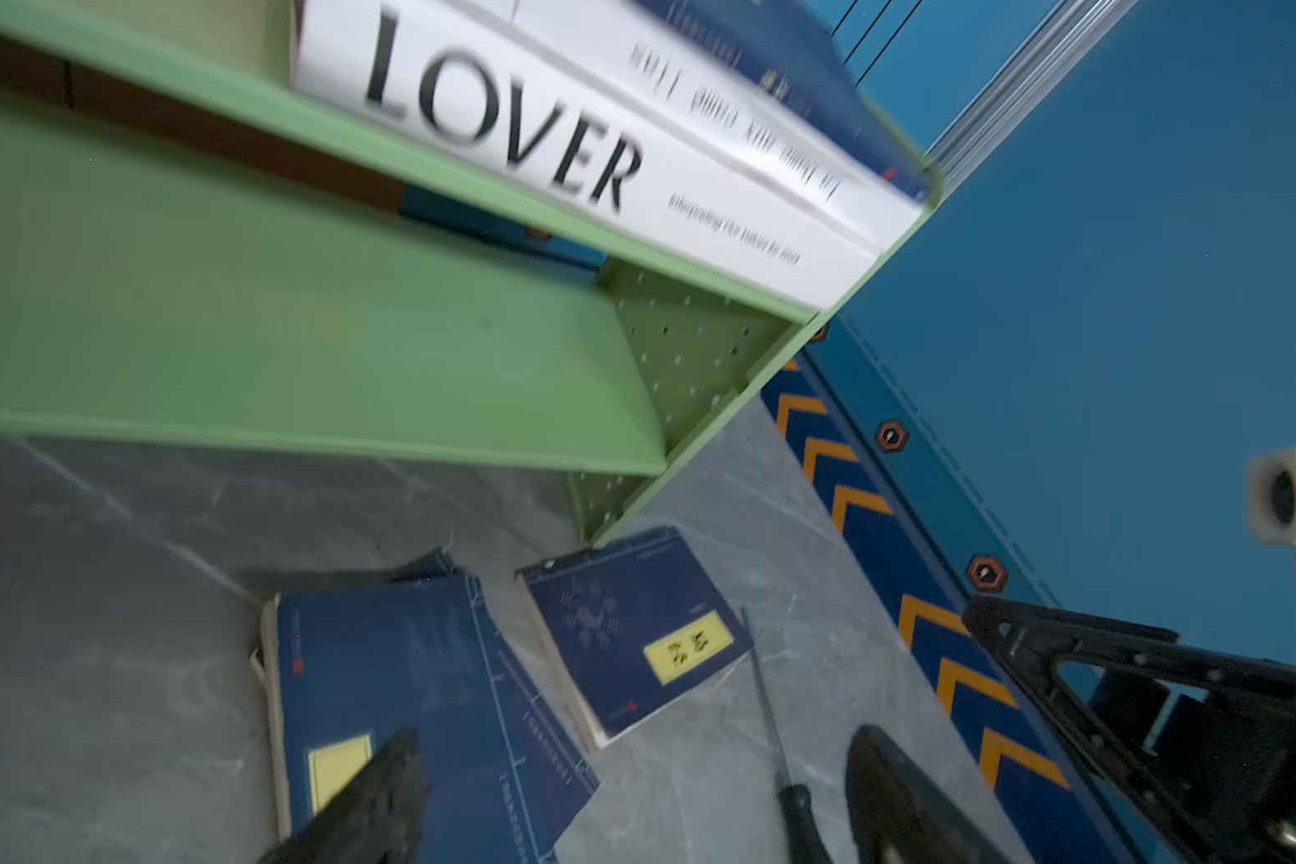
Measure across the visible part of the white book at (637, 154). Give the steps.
Actual size ≈ 25.8 cm
Edges: (302, 8), (876, 259)
Size in pixels = sqrt((876 - 302)^2 + (259 - 8)^2) = 626 px
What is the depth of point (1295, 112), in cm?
49.9
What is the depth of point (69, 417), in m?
0.219
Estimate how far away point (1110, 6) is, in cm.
58.2
